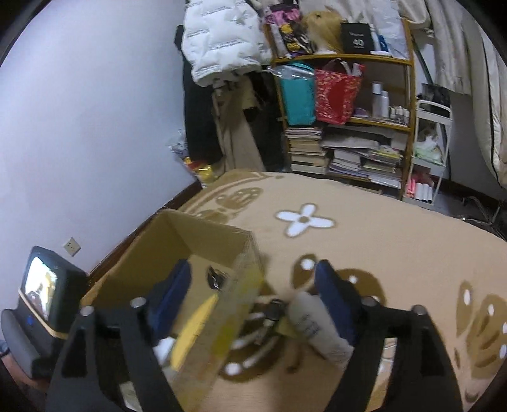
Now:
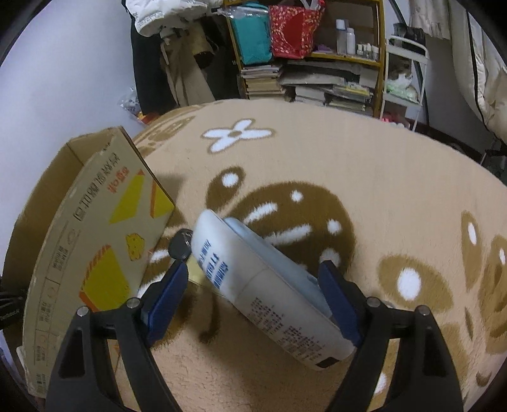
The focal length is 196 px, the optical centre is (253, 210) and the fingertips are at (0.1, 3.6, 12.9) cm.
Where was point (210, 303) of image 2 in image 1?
[297, 348]
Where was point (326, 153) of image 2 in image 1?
[373, 244]
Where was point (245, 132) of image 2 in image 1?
[312, 219]
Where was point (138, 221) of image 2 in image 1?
[247, 295]
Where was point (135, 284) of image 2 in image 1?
[235, 337]
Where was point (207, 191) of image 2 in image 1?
[290, 272]
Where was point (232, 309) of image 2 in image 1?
[312, 351]
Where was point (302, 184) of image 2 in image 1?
[357, 271]
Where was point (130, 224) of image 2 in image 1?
[244, 298]
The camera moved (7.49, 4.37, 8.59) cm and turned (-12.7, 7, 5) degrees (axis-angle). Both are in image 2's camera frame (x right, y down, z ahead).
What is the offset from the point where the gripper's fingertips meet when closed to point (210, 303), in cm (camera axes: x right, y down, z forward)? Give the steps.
Same point in image 1: (297, 348)
Lens distortion: too large to triangulate
Depth by eye ~ 14.3 cm
Right of the camera ~ -3.4 cm
Down from the camera ~ 7.5 cm
From the fingertips = (right, down, depth) - fingertips = (-3.4, 7.5, 14.3) - (0.1, 3.6, 12.9) = (-3.5, 3.9, 1.4) cm
If I closed now, would that point be between the fingertips? no
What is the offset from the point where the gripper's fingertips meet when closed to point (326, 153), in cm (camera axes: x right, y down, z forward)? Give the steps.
Same point in image 1: (373, 244)
Lens distortion: too large to triangulate
Depth by eye ~ 21.4 cm
Right of the camera ~ 8.7 cm
Down from the camera ~ -6.6 cm
From the fingertips = (right, down, depth) - fingertips = (8.7, -6.6, 21.4) - (0.1, 3.6, 12.9) = (8.6, -10.2, 8.5) cm
If I closed now, would that point be between the fingertips? no
